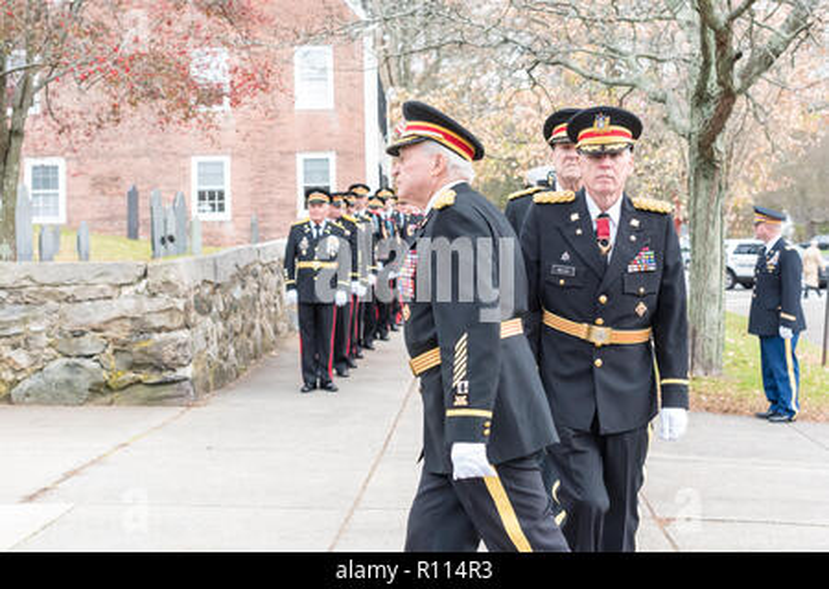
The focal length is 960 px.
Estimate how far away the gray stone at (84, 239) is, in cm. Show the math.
Endpoints: (82, 221), (84, 261)
Physical span ≈ 37.7 cm
Span in pixels = √((84 - 82)² + (261 - 221)²) = 40 px
Depth = focal length · physical span / span in pixels = 960 · 37.7 / 40 = 904.8 cm
